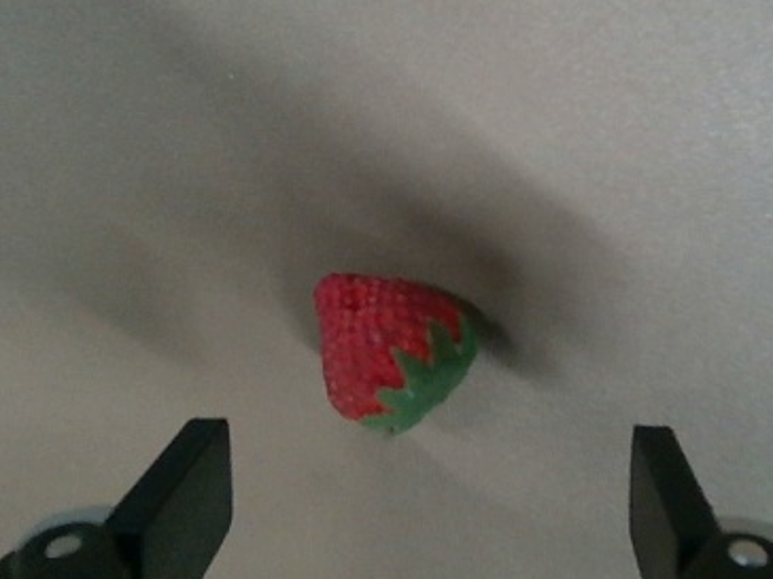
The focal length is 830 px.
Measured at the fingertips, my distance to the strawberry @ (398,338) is 31mm.
